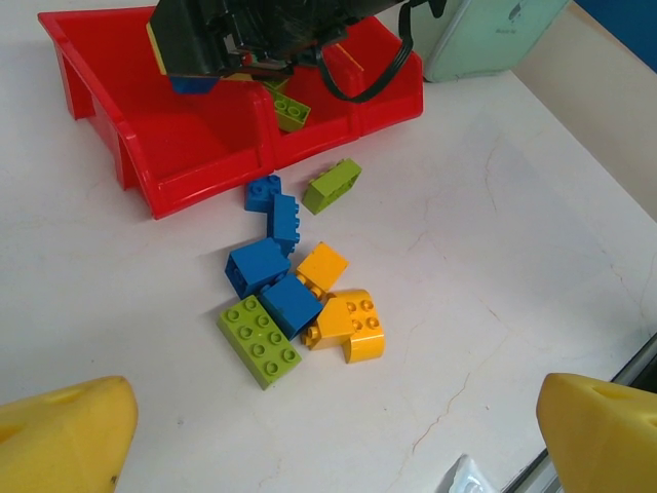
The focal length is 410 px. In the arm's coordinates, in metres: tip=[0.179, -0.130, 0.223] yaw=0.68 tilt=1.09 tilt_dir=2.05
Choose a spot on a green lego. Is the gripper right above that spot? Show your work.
Green lego: at (290, 108)
Going straight down, the gripper lands at: (221, 478)
Error right in the picture: about 0.018 m
Error up in the picture: about 0.347 m
Picture right, in the arm's axes = (cos(yaw), sin(yaw)) = (cos(0.68), sin(0.68)) = (0.778, 0.629)
Picture up, in the arm's axes = (-sin(yaw), cos(yaw)) = (-0.629, 0.778)
Move = error right * picture right + error up * picture up = 0.018 * (0.778, 0.629) + 0.347 * (-0.629, 0.778) = (-0.204, 0.281) m
Target = tip + move = (0.179, -0.130) + (-0.204, 0.281) = (-0.025, 0.151) m
Length of the move = sqrt((-0.204)^2 + 0.281^2) = 0.347 m
Lined up (within 0.02 m)? 0.347 >= 0.02, so no
